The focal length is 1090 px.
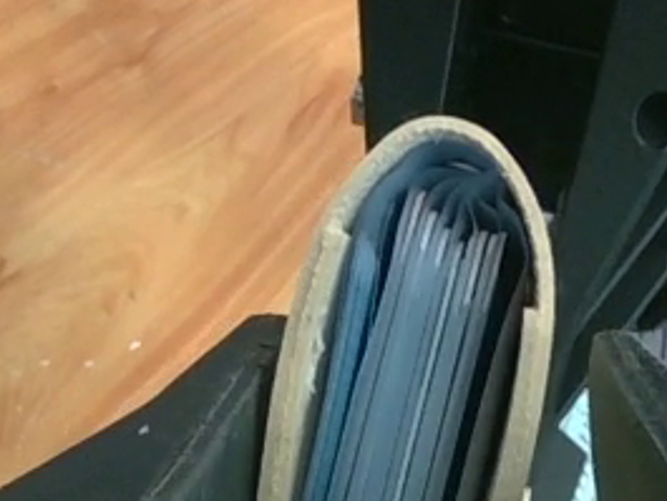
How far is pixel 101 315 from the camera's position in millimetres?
532

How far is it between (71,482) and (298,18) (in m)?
0.642

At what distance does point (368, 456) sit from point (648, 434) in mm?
35

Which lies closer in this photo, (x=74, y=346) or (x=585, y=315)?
(x=585, y=315)

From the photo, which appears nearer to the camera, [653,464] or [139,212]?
[653,464]

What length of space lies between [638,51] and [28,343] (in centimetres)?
38.8

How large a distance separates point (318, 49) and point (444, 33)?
0.538 meters

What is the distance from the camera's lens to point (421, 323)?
123 mm

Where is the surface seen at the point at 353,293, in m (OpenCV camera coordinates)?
(0.003, 0.005, 0.123)

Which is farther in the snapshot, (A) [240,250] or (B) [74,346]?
(A) [240,250]

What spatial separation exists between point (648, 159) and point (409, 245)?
68 mm

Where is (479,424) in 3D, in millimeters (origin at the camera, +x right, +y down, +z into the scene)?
(17, 19, 122)

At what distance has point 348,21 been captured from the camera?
2.431ft

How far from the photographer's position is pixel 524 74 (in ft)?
0.669

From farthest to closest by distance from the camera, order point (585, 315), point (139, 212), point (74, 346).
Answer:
point (139, 212) > point (74, 346) > point (585, 315)

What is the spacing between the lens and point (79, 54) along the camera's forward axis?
0.589 m

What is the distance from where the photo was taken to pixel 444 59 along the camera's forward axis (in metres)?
0.182

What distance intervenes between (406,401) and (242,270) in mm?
477

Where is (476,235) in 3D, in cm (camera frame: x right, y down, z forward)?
(1.7, -0.2, 12.4)

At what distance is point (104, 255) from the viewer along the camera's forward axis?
548mm

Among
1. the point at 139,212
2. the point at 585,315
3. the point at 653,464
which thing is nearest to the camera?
the point at 653,464

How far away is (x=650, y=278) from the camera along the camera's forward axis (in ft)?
0.747

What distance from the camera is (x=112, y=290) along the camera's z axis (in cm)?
54.3
